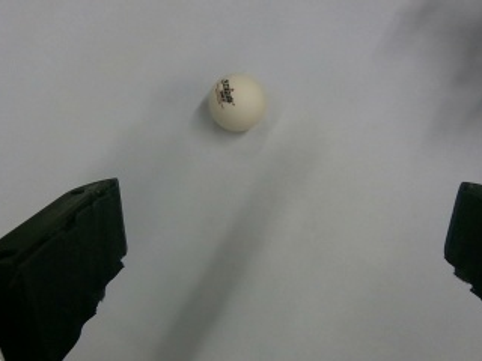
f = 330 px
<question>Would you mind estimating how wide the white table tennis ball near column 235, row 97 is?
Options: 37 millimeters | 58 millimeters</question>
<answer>37 millimeters</answer>
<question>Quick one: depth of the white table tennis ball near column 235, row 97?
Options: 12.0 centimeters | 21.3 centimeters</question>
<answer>21.3 centimeters</answer>
